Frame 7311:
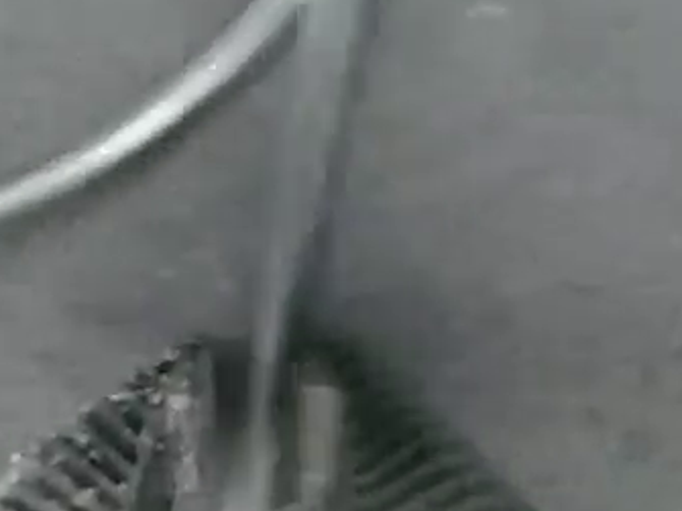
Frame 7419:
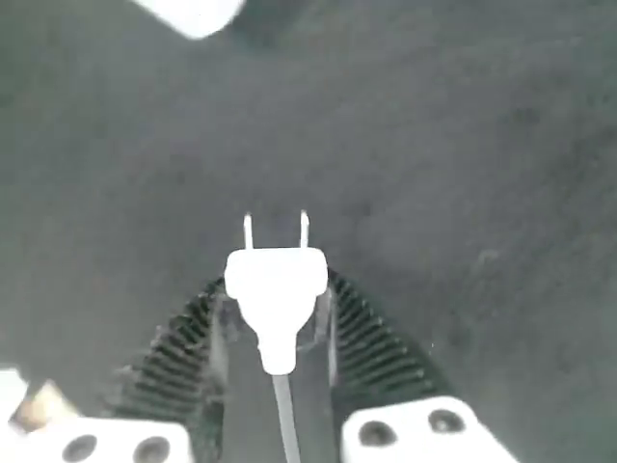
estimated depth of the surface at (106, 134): 12.6 cm
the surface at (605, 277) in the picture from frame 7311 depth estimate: 11.3 cm
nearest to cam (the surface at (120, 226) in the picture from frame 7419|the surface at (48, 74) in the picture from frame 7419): The surface at (48, 74) in the picture from frame 7419
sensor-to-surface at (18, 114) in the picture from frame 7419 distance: 12.4 cm
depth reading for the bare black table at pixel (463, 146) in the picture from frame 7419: 12.3 cm
